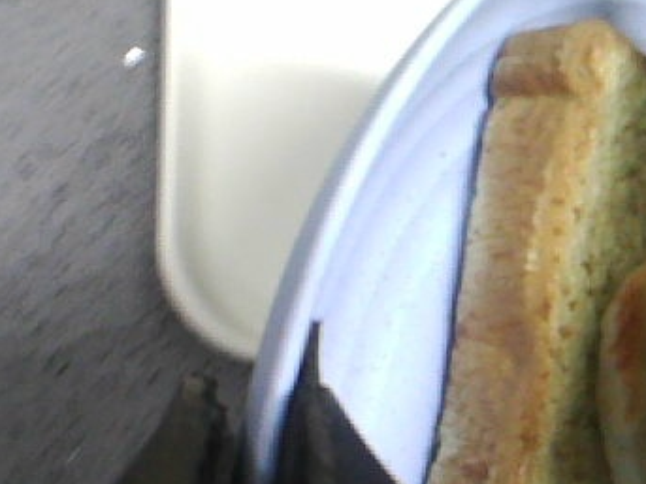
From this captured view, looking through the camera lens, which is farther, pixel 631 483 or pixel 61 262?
pixel 61 262

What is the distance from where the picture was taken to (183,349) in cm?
26.3

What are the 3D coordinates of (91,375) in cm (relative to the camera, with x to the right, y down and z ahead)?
(-6.3, 3.6, 24.6)

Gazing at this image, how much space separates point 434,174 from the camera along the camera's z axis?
18.4 cm

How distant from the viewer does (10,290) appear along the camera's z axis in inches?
9.57

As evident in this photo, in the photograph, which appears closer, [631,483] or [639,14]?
[631,483]

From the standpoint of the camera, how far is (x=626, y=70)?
18.3 cm

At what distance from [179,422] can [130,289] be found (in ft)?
0.522

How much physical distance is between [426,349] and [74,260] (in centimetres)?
11.8

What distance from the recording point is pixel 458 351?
18.1cm

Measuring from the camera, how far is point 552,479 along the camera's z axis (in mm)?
167

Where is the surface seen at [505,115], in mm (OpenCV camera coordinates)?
(36, -25, 188)

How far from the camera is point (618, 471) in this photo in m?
0.172

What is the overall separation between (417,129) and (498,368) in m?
0.047

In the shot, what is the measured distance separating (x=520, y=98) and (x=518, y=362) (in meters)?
0.053

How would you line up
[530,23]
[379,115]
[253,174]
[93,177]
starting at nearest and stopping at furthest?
[379,115] → [530,23] → [93,177] → [253,174]

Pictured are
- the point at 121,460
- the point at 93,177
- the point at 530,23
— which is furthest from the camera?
the point at 93,177

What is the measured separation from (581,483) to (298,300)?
8.1 cm

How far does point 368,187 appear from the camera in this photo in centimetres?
16.6

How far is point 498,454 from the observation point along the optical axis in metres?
0.168

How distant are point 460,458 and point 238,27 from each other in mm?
187

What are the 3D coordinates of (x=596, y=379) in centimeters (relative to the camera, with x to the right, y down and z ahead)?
(5.0, 2.5, 17.5)

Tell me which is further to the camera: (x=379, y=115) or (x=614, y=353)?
(x=614, y=353)
